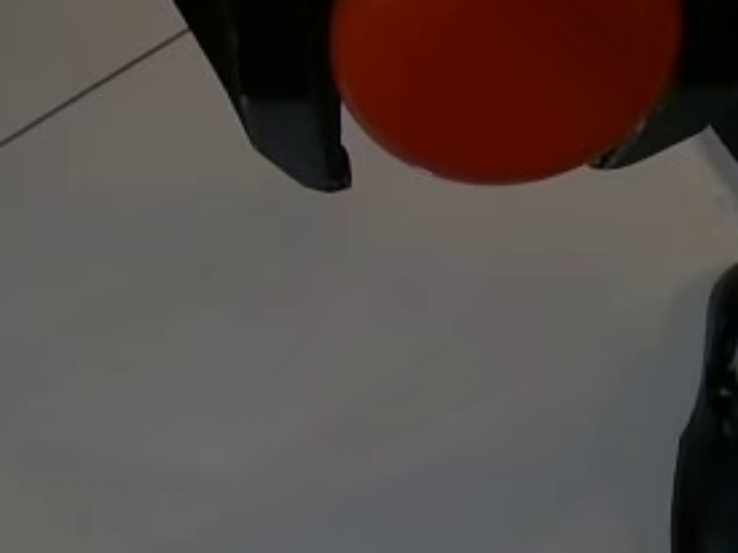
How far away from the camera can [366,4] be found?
71mm

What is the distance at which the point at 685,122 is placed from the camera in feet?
0.286

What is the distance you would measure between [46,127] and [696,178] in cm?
38.9

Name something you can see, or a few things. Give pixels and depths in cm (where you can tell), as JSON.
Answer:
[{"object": "red cap", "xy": [505, 12], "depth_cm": 6.9}, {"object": "tile floor", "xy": [46, 538]}]

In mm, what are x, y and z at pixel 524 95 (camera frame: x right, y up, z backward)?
(10, 12, -72)

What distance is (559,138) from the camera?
0.244ft

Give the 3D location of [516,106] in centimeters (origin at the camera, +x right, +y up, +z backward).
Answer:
(1.0, 1.1, -7.3)

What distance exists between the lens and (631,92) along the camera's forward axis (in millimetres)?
72

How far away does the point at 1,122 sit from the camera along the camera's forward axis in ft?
2.231

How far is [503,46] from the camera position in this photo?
0.070 meters

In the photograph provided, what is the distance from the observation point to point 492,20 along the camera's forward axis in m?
0.069

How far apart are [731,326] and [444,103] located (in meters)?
0.513

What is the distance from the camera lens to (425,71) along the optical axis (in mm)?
72
